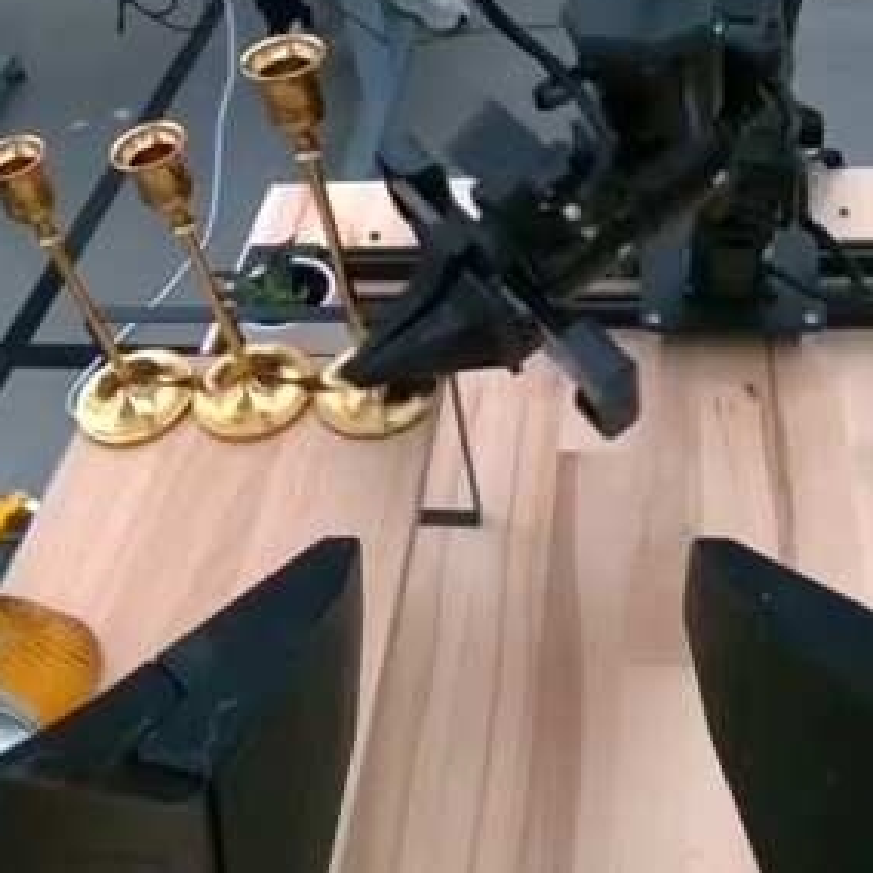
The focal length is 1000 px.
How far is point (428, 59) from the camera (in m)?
2.711
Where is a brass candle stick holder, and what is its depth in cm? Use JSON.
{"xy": [367, 413], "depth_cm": 51.1}
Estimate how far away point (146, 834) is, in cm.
5.0
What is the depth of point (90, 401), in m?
0.545
